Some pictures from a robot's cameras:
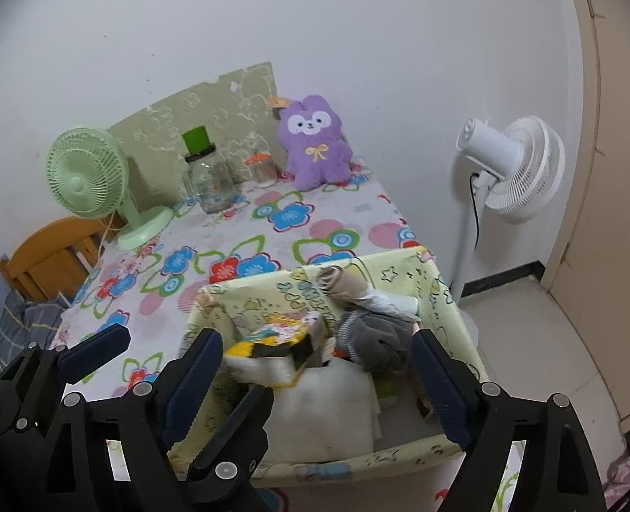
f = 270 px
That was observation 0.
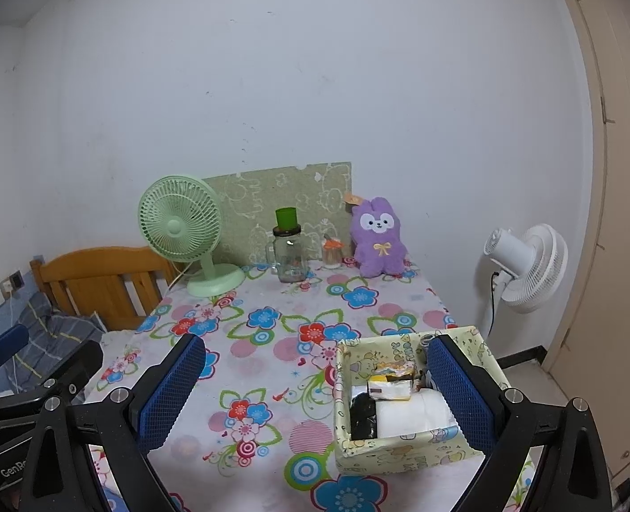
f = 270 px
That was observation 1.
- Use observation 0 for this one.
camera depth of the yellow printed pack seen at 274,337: 188 mm.
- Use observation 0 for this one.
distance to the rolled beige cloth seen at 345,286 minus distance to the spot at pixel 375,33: -289 mm.
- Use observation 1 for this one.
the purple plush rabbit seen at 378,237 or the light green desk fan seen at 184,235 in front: The light green desk fan.
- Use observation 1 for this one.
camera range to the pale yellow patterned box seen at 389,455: 206 mm.
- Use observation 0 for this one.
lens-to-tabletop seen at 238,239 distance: 462 mm.
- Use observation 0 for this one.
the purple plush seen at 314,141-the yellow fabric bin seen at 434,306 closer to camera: The yellow fabric bin.
